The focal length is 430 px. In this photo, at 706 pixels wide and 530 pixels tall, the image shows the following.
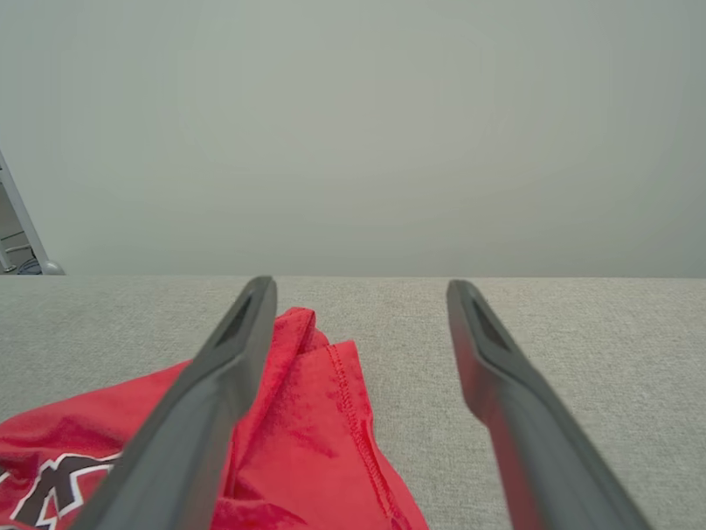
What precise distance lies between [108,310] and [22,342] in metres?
0.070

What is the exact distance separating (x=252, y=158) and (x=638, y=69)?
0.500 m

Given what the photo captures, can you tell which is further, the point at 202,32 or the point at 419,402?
the point at 202,32

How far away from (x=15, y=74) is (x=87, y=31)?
0.512 ft

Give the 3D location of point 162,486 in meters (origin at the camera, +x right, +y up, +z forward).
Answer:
(-0.027, -0.031, 0.061)

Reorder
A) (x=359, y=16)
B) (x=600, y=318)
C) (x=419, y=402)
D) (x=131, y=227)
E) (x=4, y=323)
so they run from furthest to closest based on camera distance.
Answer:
(x=131, y=227) > (x=359, y=16) > (x=4, y=323) > (x=600, y=318) > (x=419, y=402)

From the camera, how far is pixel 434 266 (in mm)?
653

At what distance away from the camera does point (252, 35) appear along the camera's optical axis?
20.99 inches

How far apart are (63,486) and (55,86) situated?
2.065ft

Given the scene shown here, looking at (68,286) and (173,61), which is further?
(173,61)

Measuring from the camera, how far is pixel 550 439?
67 mm

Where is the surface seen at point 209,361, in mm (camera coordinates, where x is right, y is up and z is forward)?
(-27, -18, 81)

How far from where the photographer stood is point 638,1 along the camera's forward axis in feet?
1.482

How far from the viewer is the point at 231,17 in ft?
1.728

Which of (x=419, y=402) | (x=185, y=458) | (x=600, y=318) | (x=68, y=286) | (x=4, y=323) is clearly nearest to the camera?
(x=185, y=458)

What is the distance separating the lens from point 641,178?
54.6 cm

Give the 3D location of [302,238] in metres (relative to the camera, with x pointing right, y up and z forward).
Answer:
(-0.079, 0.041, 0.670)

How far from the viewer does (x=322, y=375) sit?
0.256 m

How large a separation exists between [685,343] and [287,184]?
1.629ft

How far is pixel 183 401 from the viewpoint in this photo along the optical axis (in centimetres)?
7.2

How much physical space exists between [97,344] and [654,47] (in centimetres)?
64.1

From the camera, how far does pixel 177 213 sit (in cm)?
68.9
